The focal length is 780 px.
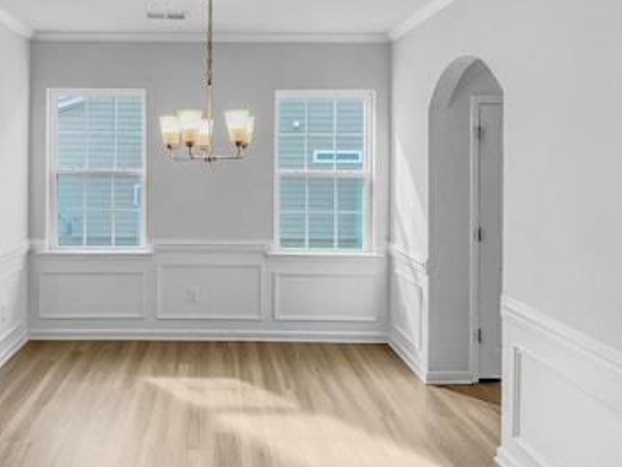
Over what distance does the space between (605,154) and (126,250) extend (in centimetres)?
450

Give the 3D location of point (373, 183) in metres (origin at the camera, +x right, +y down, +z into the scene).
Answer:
(0.53, -0.43, 6.88)

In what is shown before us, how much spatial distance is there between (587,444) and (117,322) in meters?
4.47

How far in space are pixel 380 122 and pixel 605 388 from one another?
13.3 feet

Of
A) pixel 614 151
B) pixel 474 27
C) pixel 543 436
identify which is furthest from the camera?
pixel 474 27

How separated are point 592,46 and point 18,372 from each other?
435 cm

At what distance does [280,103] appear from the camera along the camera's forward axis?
684cm

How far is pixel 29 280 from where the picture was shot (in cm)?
657

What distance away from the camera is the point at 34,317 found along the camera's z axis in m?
6.61

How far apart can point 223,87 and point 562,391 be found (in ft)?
13.6

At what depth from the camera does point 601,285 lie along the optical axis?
10.5 feet

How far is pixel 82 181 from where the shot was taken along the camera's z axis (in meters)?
6.69

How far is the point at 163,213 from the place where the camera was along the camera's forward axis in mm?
6739

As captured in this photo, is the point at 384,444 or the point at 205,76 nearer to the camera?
the point at 384,444

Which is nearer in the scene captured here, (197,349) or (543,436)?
(543,436)

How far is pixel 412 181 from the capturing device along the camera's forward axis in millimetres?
6153

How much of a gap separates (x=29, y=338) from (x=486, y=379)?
150 inches

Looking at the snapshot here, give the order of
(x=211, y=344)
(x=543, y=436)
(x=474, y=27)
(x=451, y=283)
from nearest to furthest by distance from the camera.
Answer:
(x=543, y=436), (x=474, y=27), (x=451, y=283), (x=211, y=344)

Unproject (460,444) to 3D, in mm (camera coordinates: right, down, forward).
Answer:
(817, 1175, 4415)

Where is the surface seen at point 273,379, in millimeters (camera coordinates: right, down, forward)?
(-282, 1063, 5634)

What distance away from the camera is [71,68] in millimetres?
6533

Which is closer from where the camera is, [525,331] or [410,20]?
[525,331]

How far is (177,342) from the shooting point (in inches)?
266
